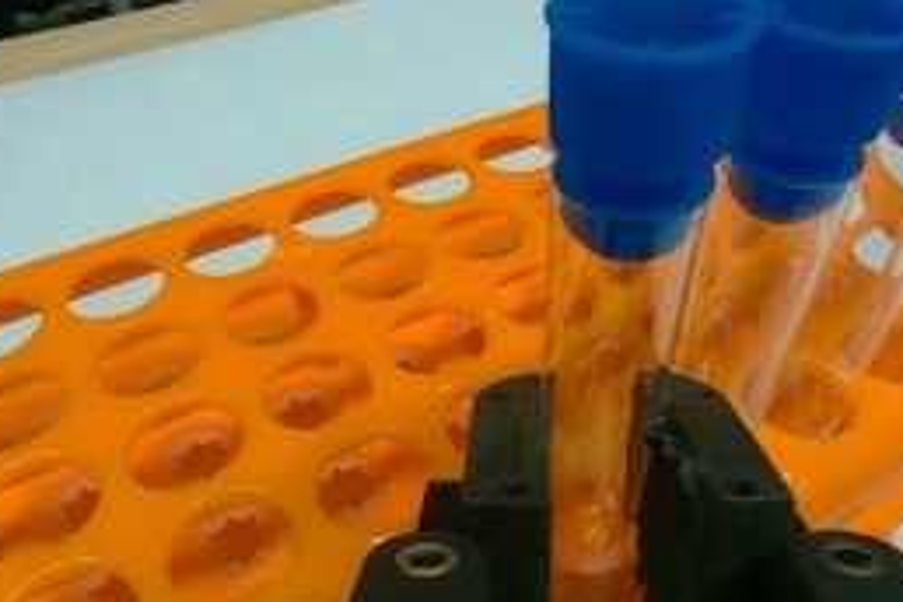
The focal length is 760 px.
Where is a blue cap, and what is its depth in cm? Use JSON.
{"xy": [649, 68], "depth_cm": 4.8}
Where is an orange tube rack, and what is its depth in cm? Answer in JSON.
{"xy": [117, 442], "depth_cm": 12.3}
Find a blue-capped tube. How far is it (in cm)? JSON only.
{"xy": [617, 222], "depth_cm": 5.9}
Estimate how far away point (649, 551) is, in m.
0.086
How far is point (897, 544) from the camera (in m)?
0.164
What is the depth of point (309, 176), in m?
0.167
